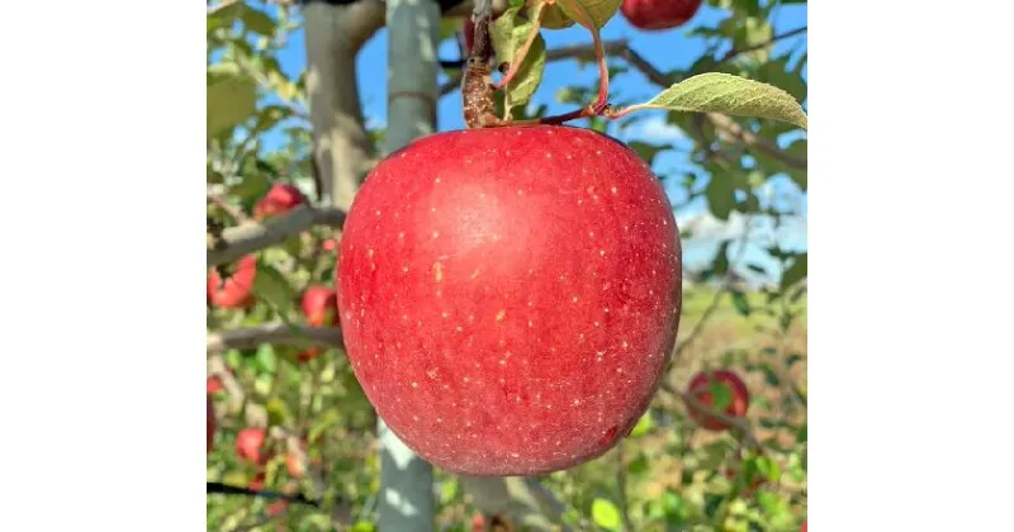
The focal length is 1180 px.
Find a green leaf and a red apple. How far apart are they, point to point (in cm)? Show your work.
Green leaf: pixel (729, 98), depth ≈ 28.4 cm
Red apple: pixel (511, 295), depth ≈ 29.2 cm
Offset across the image ≈ 7.1 cm
Depth offset = 29.2 - 28.4 = 0.8 cm
Distance = √(offset across the image² + depth offset²) = √(7.1² + 0.8²) = 7.1 cm
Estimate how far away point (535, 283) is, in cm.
29.1
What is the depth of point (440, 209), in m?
0.296
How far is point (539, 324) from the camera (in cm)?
29.3
